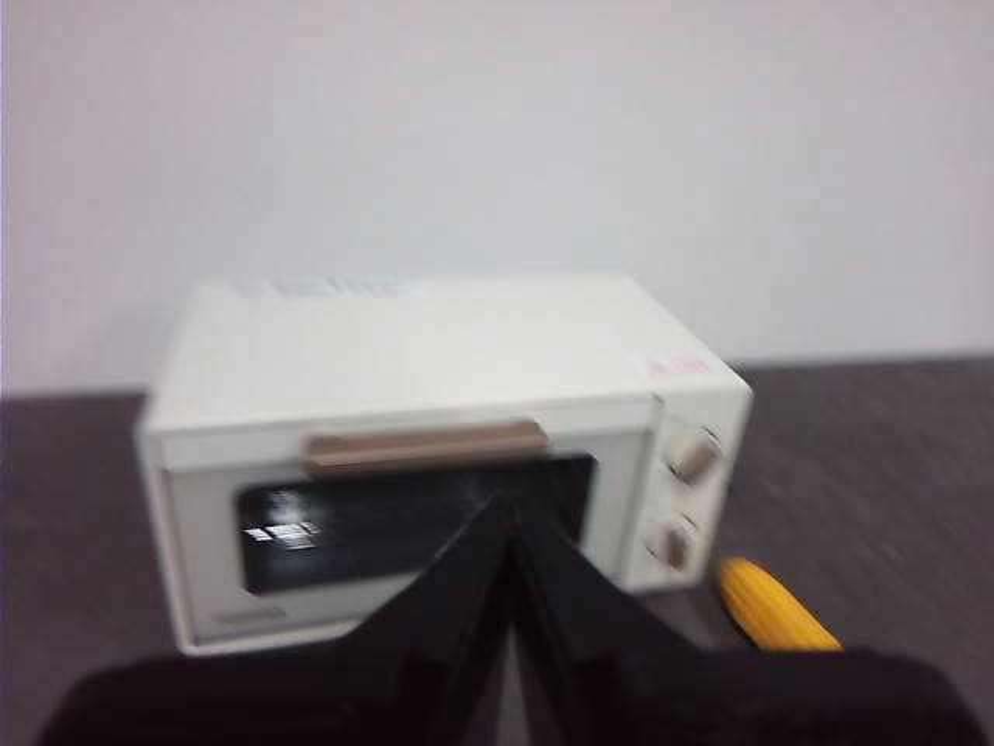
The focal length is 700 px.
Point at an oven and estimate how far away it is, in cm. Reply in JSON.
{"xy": [420, 404], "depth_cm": 39.9}
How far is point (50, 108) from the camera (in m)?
0.64
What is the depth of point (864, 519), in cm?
66.1
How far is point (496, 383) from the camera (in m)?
0.42
